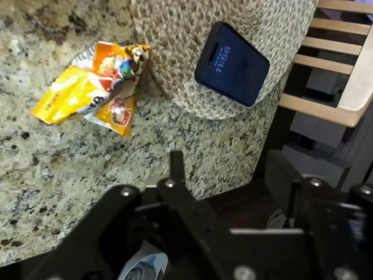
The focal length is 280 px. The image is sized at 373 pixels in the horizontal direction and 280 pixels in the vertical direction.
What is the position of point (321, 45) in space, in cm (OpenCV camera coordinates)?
(32.1, -22.3, 68.9)

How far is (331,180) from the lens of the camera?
103.21 inches

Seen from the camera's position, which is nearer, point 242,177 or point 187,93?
point 187,93

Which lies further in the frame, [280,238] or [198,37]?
[198,37]

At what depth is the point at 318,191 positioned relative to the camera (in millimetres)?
118

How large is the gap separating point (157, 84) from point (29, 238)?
196mm

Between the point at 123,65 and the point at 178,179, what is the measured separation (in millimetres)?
127

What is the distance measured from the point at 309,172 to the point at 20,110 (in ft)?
9.322

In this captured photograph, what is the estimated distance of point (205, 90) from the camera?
35.4cm

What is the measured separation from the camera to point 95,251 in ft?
0.274

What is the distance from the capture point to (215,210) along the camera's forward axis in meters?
1.954

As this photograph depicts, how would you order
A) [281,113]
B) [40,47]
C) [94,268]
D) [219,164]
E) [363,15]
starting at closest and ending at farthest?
[94,268] < [40,47] < [219,164] < [363,15] < [281,113]

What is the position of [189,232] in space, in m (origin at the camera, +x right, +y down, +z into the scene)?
(0.001, 0.029, 0.088)

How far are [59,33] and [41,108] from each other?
6.1 centimetres

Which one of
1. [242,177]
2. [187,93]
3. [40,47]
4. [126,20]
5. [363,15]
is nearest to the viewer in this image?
[40,47]

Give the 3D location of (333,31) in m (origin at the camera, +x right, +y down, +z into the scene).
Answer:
(0.346, -0.255, 0.685)

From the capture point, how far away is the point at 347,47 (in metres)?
0.663

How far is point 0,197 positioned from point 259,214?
6.613 ft

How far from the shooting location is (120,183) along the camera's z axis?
0.320 metres

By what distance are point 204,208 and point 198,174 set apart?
0.330 meters

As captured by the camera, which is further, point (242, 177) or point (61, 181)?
point (242, 177)

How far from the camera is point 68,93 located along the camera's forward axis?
0.652ft

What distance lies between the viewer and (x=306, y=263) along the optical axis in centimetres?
8.4
